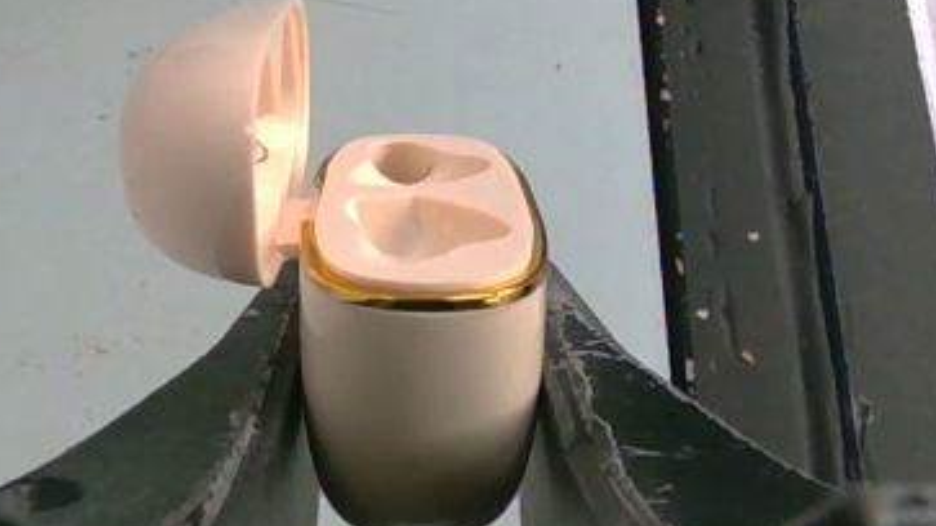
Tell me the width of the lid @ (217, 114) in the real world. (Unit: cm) 1.6
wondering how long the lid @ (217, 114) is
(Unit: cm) 2.4
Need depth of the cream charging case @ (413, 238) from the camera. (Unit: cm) 9.9
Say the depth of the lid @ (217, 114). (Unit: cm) 9.4
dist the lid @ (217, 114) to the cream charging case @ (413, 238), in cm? 2.0
